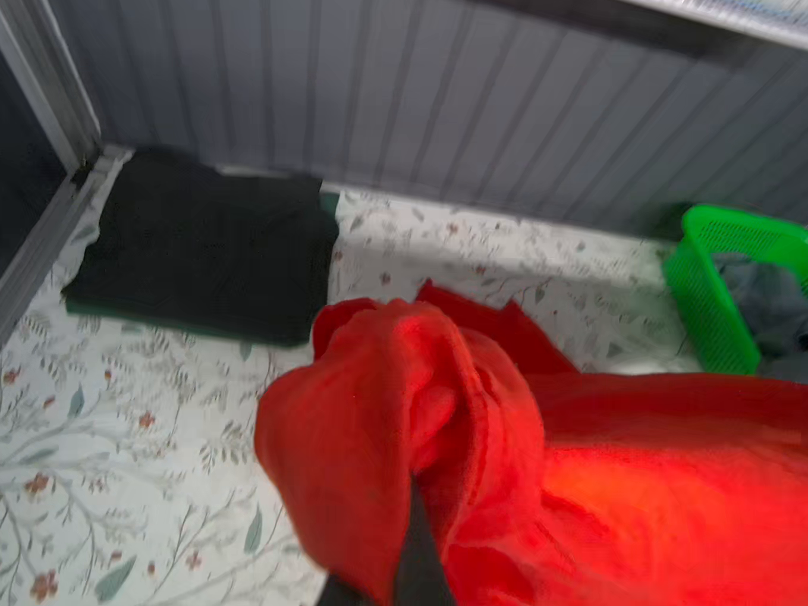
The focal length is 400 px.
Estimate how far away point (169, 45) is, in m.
0.493
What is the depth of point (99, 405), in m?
0.395
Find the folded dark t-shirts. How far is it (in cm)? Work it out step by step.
Pixel: (207, 248)
Edges: (98, 226), (330, 266)
Apparent size = √((330 − 98)² + (266 − 226)²) = 235 px
True size ≈ 26.2 cm
Distance = focal length × true size / apparent size = 400 × 26.2 / 235 = 44.6 cm
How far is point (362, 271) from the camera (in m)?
0.543
